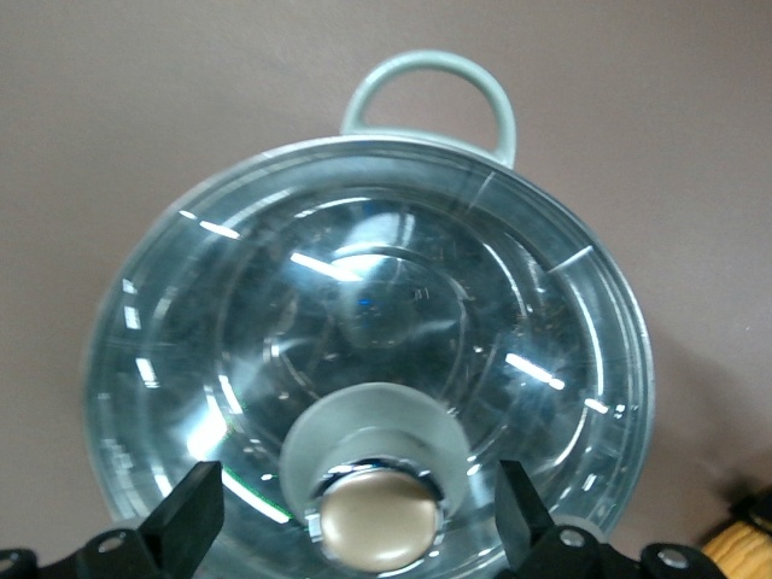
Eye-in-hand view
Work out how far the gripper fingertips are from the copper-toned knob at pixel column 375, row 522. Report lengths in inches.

0.9

